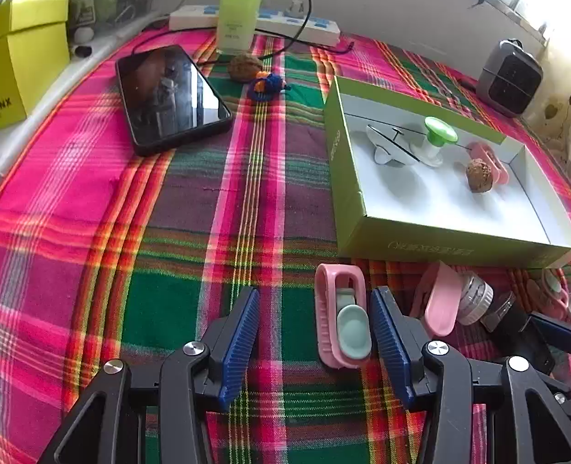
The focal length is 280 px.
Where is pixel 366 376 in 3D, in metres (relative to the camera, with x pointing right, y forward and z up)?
(0.036, 0.116, -0.068)

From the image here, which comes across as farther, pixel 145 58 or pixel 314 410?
pixel 145 58

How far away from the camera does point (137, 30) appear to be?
319 mm

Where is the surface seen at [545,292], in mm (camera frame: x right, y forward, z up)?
(190, 139, -48)

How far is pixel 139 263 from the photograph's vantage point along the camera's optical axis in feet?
0.426

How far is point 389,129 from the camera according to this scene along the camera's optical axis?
0.228 m

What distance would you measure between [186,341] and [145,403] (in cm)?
4.7

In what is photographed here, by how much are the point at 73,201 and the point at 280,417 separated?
16.6 cm

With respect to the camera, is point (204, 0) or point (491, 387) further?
point (204, 0)

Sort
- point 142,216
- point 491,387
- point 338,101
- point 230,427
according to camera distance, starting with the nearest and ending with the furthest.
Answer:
1. point 491,387
2. point 230,427
3. point 142,216
4. point 338,101

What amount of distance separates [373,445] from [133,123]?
239 mm

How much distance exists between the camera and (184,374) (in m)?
0.068

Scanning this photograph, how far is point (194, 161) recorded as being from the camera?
17.1 cm

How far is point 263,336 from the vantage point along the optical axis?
0.122m

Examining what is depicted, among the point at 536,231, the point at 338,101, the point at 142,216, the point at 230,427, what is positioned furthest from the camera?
the point at 536,231

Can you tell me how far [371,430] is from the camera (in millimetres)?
101

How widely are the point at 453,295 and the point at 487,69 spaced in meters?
0.454

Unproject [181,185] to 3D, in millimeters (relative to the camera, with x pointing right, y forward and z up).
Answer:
(-63, 160, 27)

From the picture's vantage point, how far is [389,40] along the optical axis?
0.485 metres

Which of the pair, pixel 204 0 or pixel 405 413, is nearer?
pixel 405 413

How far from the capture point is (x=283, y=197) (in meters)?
0.165

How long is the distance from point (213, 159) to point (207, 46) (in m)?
0.220

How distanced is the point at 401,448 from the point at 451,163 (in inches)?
9.06
